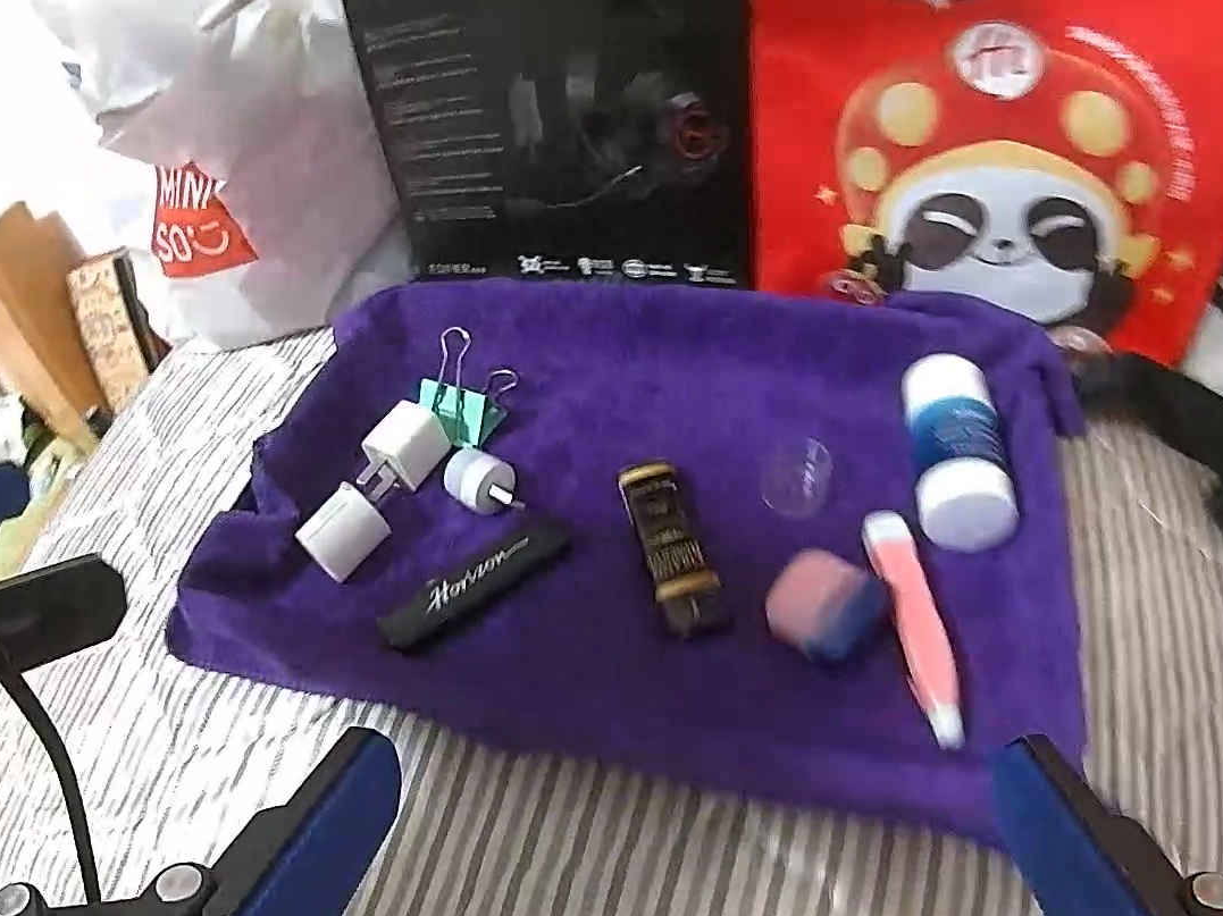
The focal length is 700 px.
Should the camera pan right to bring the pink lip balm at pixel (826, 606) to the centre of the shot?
yes
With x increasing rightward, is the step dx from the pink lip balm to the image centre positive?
no
